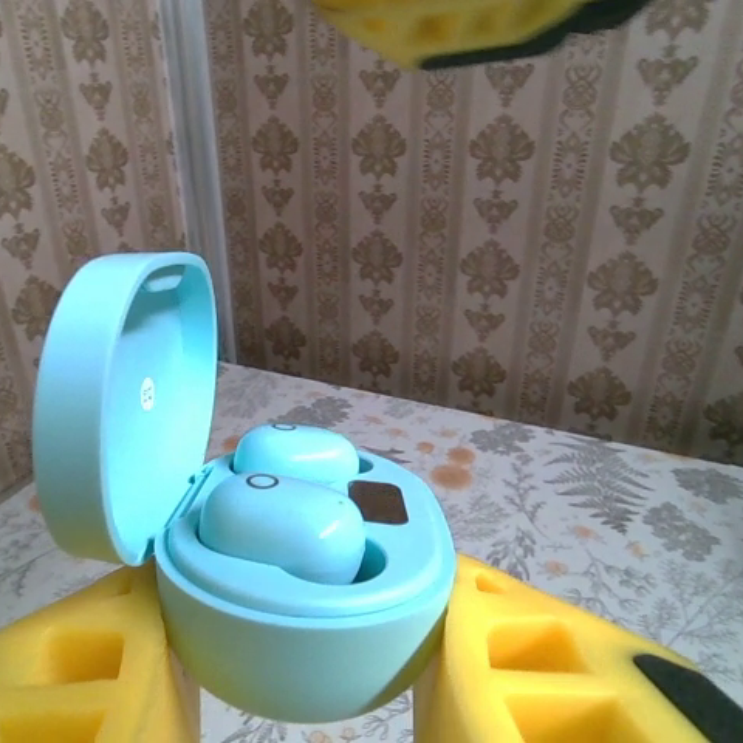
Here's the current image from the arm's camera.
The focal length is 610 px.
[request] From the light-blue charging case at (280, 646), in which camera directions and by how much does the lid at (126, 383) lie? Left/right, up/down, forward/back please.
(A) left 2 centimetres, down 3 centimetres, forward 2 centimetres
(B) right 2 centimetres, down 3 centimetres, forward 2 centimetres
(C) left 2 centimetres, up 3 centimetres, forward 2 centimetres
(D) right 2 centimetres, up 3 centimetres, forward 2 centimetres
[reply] (C) left 2 centimetres, up 3 centimetres, forward 2 centimetres
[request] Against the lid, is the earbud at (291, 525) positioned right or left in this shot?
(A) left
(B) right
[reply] (B) right
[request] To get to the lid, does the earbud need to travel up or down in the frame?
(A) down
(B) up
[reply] (B) up
